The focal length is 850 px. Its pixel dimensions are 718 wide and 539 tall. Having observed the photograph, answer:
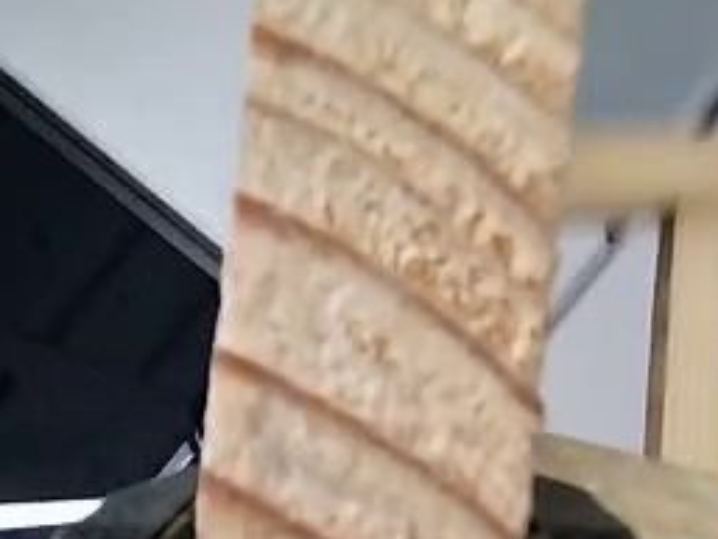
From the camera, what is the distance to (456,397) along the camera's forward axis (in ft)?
0.241

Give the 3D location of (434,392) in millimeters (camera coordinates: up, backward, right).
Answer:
(-11, -74, 7)

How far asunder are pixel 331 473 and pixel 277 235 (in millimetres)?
23

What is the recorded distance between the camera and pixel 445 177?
8.3cm

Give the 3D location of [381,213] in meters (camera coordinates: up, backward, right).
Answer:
(0.005, -0.081, 0.002)

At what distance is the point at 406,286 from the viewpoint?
0.078 meters

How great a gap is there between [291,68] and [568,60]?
0.027 meters

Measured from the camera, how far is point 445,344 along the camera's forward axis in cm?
7.6

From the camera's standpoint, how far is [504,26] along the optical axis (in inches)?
3.51

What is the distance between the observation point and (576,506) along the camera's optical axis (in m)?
0.075

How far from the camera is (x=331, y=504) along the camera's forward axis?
2.72 inches

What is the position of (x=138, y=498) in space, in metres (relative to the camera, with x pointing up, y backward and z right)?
(-0.022, -0.081, -0.022)

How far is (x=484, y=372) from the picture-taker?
7.5 centimetres

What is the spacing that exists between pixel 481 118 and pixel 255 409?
0.117ft

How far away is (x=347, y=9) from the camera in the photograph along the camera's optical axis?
89mm
